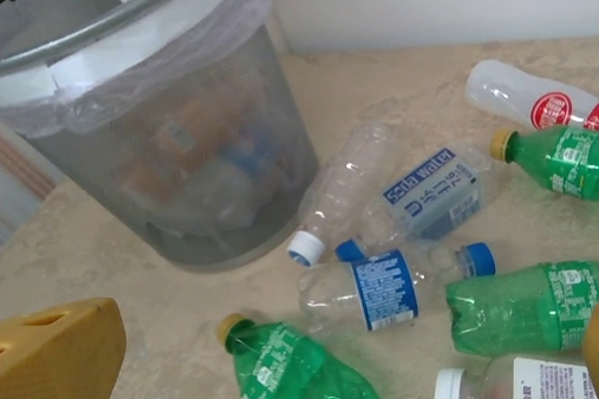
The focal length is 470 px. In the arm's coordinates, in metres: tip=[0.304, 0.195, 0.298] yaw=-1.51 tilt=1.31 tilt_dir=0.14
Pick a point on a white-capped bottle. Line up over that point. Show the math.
White-capped bottle: pixel (523, 398)
Going straight down, the gripper lands: below the picture
Offset right in the picture ≈ 0.036 m
Offset up in the picture ≈ 0.066 m
Picture right, in the arm's axes = (cos(yaw), sin(yaw)) = (cos(-1.51), sin(-1.51)) = (0.061, -0.998)
Picture up, in the arm's axes = (-sin(yaw), cos(yaw)) = (0.998, 0.061)
Move = offset right · picture right + offset up · picture up = 0.036 · (0.061, -0.998) + 0.066 · (0.998, 0.061) = (0.068, -0.032) m
Target = tip + move = (0.304, 0.195) + (0.068, -0.032) = (0.372, 0.163) m
Length of the move = √(0.068² + (-0.032)²) = 0.075 m
Lined up to begin with (within 0.02 m)? 0.075 ≥ 0.02, so no
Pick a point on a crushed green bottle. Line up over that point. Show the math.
Crushed green bottle: pixel (301, 381)
Going straight down, the gripper lands: below the picture
Offset right in the picture ≈ -0.116 m
Offset up in the picture ≈ 0.092 m
Picture right, in the arm's axes = (cos(yaw), sin(yaw)) = (cos(-1.51), sin(-1.51)) = (0.061, -0.998)
Picture up, in the arm's axes = (-sin(yaw), cos(yaw)) = (0.998, 0.061)
Move = offset right · picture right + offset up · picture up = -0.116 · (0.061, -0.998) + 0.092 · (0.998, 0.061) = (0.085, 0.121) m
Target = tip + move = (0.304, 0.195) + (0.085, 0.121) = (0.389, 0.316) m
Length of the move = √(0.085² + 0.121²) = 0.148 m
Lined up to begin with (within 0.02 m)? 0.148 ≥ 0.02, so no
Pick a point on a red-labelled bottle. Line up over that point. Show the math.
Red-labelled bottle: pixel (555, 109)
Going straight down, the gripper lands: below the picture
Offset right in the picture ≈ 0.130 m
Offset up in the picture ≈ 0.317 m
Picture right, in the arm's axes = (cos(yaw), sin(yaw)) = (cos(-1.51), sin(-1.51)) = (0.061, -0.998)
Picture up, in the arm's axes = (-sin(yaw), cos(yaw)) = (0.998, 0.061)
Move = offset right · picture right + offset up · picture up = 0.130 · (0.061, -0.998) + 0.317 · (0.998, 0.061) = (0.324, -0.110) m
Target = tip + move = (0.304, 0.195) + (0.324, -0.110) = (0.628, 0.085) m
Length of the move = √(0.324² + (-0.110)²) = 0.342 m
Lined up to begin with (within 0.02 m)? 0.342 ≥ 0.02, so no
